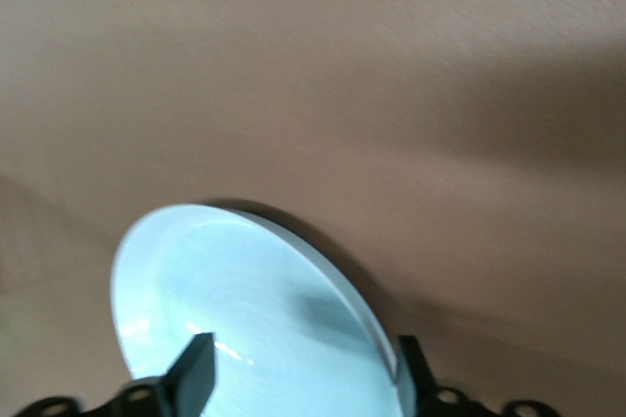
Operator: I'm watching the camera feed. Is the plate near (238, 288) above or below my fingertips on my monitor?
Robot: above
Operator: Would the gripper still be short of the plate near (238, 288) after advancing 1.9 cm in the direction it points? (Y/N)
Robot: Y
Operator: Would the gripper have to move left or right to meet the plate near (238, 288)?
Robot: left
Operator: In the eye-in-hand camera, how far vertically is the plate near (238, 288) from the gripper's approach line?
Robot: 1.4 cm up
